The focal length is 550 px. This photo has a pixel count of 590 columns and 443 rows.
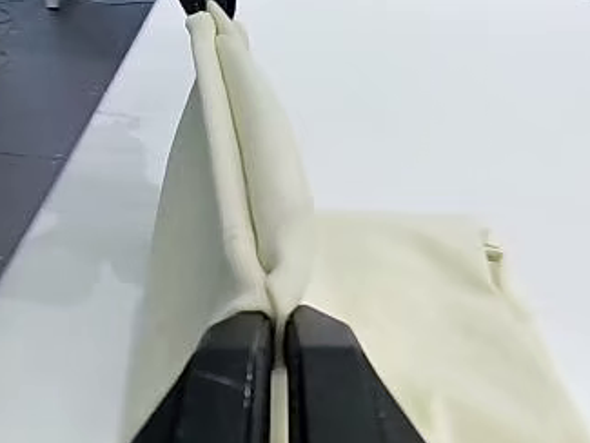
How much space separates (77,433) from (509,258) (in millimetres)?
251

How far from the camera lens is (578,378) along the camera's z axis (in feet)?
0.842

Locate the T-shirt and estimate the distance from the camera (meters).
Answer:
(251, 207), 0.114 meters

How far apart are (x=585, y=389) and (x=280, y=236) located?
21.4cm

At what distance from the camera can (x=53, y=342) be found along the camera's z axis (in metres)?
0.241

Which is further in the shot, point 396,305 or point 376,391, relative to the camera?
point 396,305

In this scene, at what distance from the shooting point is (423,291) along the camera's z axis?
280 mm

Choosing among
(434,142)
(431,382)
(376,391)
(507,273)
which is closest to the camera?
(376,391)

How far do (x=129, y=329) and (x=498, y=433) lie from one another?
16.8cm

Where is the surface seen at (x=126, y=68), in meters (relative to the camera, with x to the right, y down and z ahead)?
(-0.144, -0.129, 0.486)

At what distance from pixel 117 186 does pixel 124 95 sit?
127mm

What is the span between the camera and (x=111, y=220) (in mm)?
318

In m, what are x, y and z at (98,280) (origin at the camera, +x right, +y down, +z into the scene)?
(-0.100, 0.030, 0.277)

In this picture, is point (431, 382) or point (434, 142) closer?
point (431, 382)

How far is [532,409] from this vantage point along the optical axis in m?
0.232

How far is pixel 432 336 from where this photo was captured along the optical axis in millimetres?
255

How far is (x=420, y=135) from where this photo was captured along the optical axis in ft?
1.469

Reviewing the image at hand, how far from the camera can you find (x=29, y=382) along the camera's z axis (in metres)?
0.223
